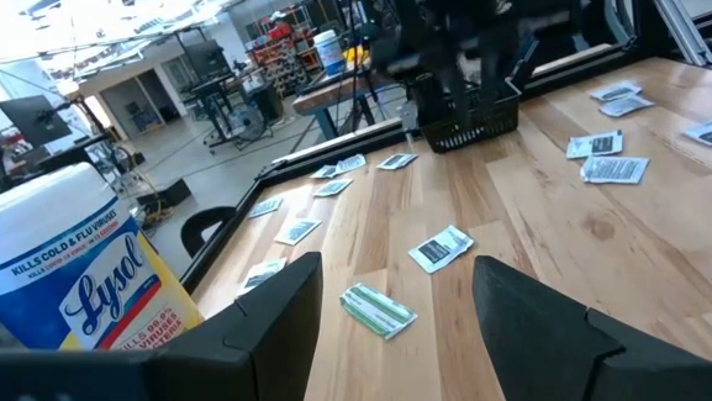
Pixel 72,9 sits 441.2 centimetres from the camera.
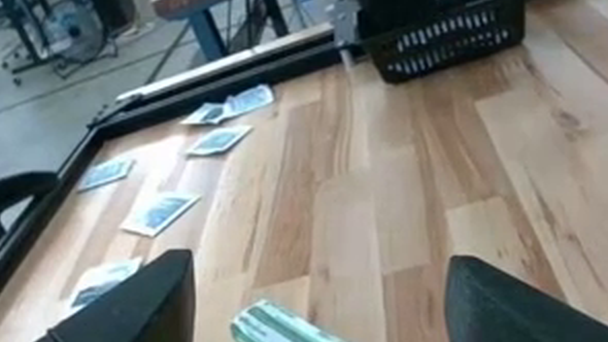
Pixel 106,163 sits 75.4 centimetres from the camera.
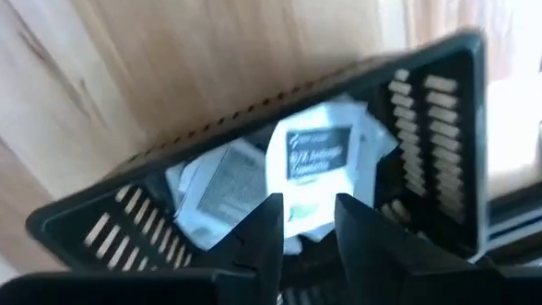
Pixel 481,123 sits 10.5 centimetres from the camera.
